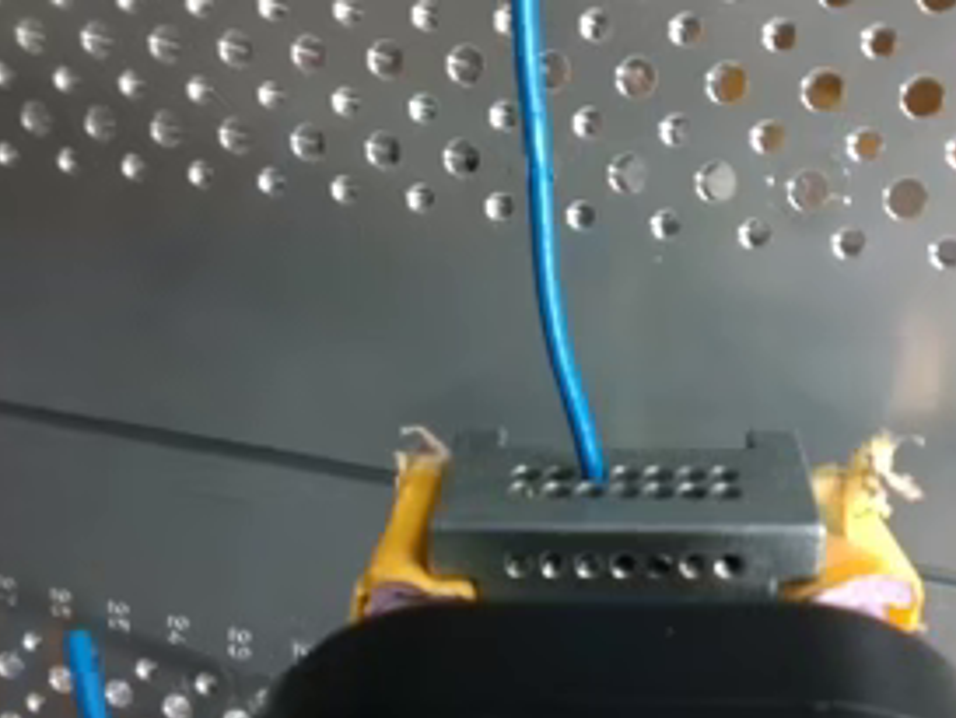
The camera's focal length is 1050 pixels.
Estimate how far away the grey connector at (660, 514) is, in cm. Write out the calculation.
True size ≈ 4.2 cm
Opposite edges: (435, 514), (817, 514)
Size in pixels = 817 - 435 = 382 px
Depth = focal length × true size / size in pixels = 1050 × 4.2 / 382 = 11.5 cm
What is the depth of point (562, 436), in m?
0.25
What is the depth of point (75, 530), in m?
0.30
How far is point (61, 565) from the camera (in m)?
0.30
